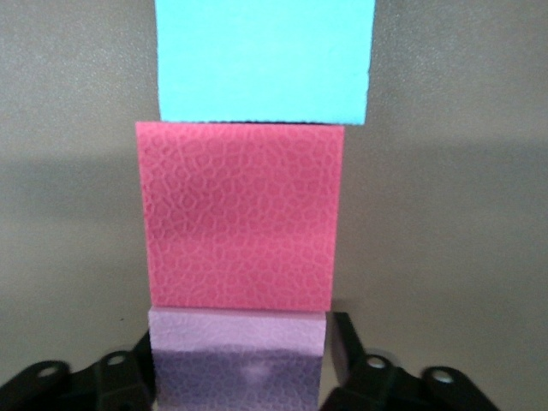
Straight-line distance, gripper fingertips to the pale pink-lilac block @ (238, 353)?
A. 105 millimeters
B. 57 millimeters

B

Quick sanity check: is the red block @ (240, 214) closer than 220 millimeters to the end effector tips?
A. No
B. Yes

B

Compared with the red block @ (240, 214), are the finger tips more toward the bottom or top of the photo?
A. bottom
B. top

A

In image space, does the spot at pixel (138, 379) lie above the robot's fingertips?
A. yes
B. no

B

